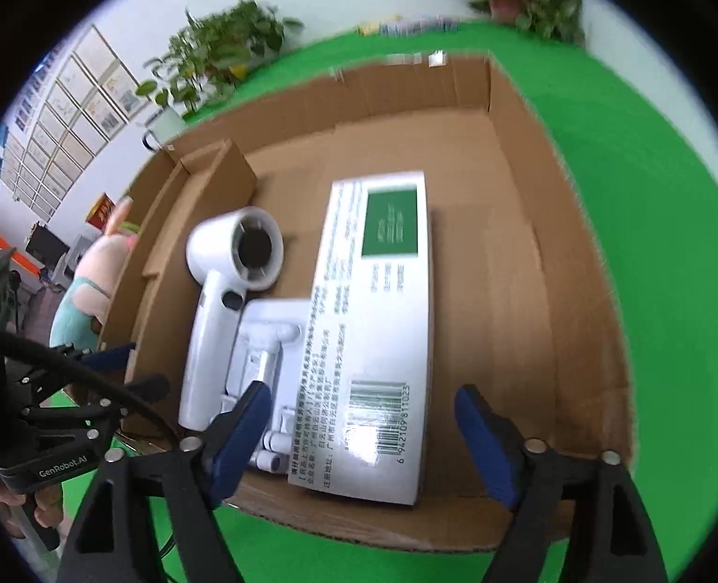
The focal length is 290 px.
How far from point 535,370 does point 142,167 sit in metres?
0.48

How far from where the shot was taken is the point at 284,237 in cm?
23.1

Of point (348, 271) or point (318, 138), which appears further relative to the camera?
point (318, 138)

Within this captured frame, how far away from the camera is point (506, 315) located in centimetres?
15.0

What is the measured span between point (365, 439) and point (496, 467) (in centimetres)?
6.0

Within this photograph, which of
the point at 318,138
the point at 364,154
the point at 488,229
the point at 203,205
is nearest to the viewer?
the point at 488,229

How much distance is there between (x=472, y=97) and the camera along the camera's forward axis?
23.0 centimetres

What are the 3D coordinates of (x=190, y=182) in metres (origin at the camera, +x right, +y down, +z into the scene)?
(-0.180, -0.119, 0.256)

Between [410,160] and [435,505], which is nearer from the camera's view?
[435,505]

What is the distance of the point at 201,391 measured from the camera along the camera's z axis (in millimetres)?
152

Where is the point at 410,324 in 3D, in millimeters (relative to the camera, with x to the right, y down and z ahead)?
(23, 15, 127)

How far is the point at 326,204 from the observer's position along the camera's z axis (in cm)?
23.4

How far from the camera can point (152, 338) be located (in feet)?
0.50

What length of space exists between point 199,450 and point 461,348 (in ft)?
0.44

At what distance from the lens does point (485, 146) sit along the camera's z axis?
0.22 metres

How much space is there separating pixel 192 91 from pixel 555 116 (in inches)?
34.92

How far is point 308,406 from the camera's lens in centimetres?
12.5

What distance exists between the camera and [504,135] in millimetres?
202

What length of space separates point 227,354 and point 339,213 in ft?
0.38

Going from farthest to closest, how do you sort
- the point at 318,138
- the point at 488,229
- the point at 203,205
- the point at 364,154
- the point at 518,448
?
the point at 318,138
the point at 364,154
the point at 203,205
the point at 488,229
the point at 518,448

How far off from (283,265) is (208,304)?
2.68 inches

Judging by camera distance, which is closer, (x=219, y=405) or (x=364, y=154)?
(x=219, y=405)

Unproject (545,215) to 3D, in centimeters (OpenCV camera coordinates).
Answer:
(11.1, -4.7, 14.3)
